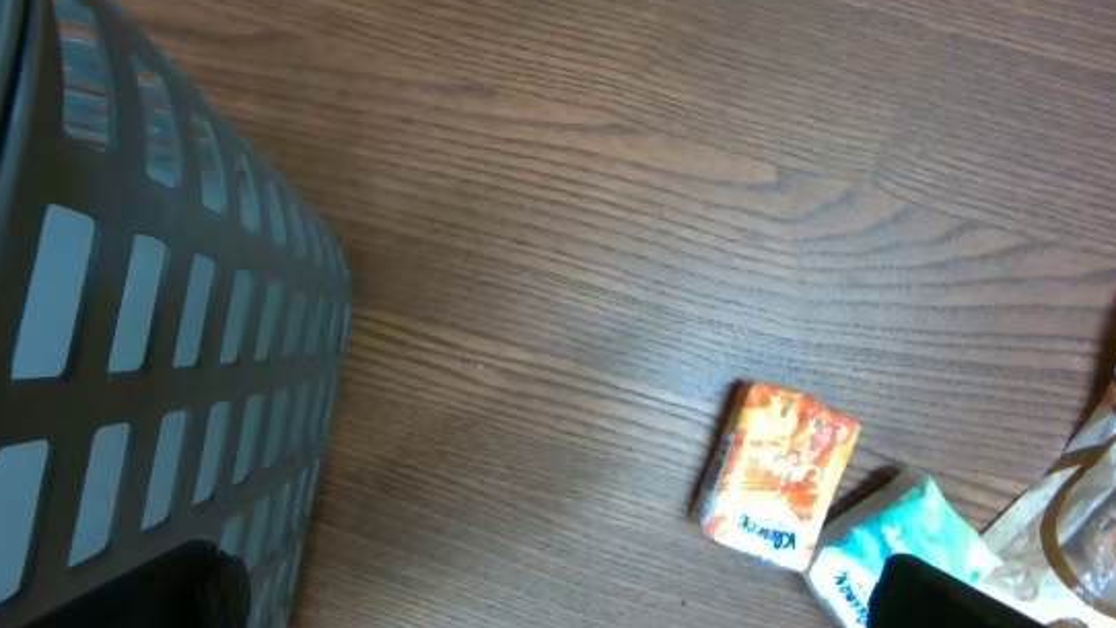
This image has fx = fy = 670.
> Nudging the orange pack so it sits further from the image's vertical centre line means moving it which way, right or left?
right
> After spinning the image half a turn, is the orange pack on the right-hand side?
no
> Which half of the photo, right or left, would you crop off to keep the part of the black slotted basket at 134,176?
right
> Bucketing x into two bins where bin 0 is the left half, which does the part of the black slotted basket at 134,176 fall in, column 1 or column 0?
column 0
